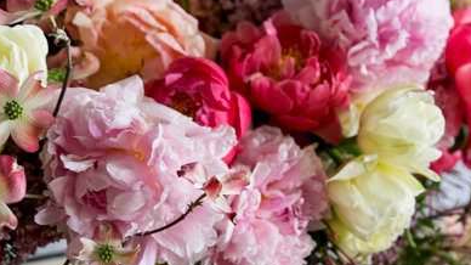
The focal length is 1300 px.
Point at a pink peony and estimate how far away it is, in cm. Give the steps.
Position in the image: (132, 174)
Opposite edges: (58, 114), (213, 243)
Size in pixels = √((213 − 58)² + (243 − 114)²) = 202 px
Real size ≈ 14.5 cm
Distance = focal length × real size ÷ size in pixels = 1300 × 14.5 ÷ 202 = 93.3 cm
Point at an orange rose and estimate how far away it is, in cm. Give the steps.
Position in the image: (137, 34)
Opposite edges: (77, 35), (205, 37)
Size in pixels = √((205 − 77)² + (37 − 35)²) = 128 px
Real size ≈ 10.6 cm
Distance = focal length × real size ÷ size in pixels = 1300 × 10.6 ÷ 128 = 107.7 cm
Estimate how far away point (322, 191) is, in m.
1.04
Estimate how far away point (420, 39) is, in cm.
107.8
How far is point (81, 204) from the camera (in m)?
0.95
